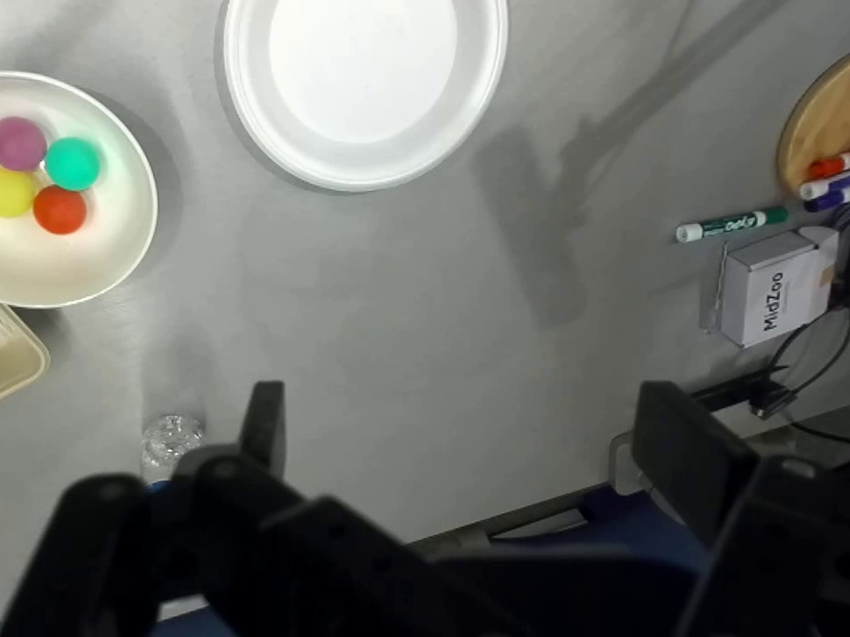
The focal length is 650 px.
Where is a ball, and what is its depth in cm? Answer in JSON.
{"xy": [17, 143], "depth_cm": 46.9}
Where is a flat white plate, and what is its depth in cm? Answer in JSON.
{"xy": [363, 71], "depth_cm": 52.7}
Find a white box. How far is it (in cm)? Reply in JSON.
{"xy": [776, 287], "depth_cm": 68.6}
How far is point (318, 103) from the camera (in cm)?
53.3
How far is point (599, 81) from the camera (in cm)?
57.3
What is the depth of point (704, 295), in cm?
72.7
